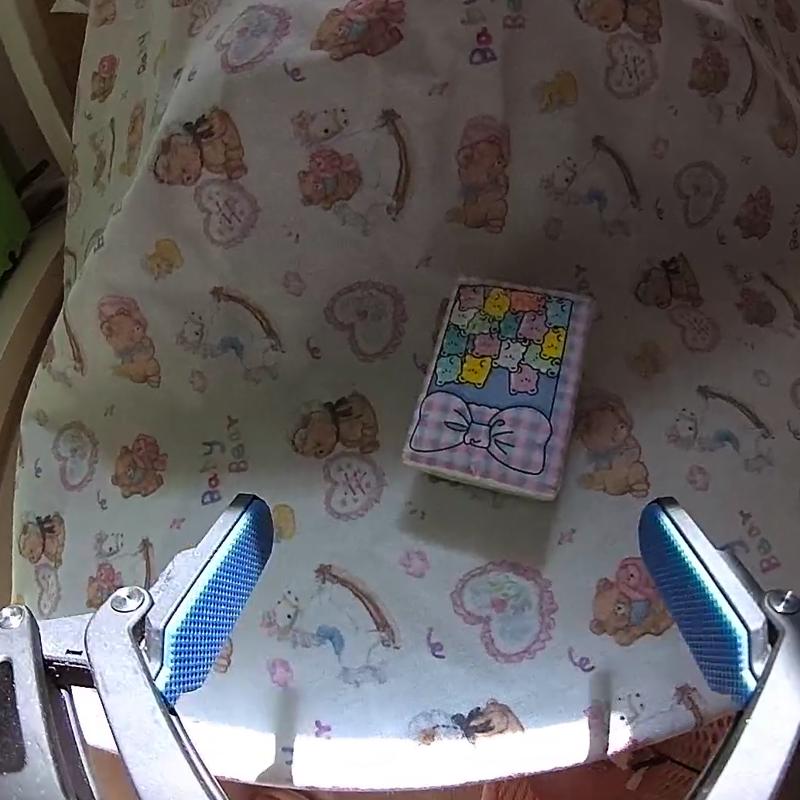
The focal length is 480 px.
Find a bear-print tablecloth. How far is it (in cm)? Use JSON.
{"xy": [377, 158], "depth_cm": 16.1}
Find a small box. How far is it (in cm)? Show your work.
Position in the image: (499, 391)
Edge pixels: (428, 371), (575, 400)
Apparent size = sqrt((575 - 428)^2 + (400 - 371)^2) = 150 px
True size ≈ 5.0 cm
Distance from the camera = focal length * true size / apparent size = 480 * 5.0 / 150 = 16.0 cm
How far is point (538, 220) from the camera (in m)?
0.189
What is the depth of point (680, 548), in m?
0.084
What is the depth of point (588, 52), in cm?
14.8
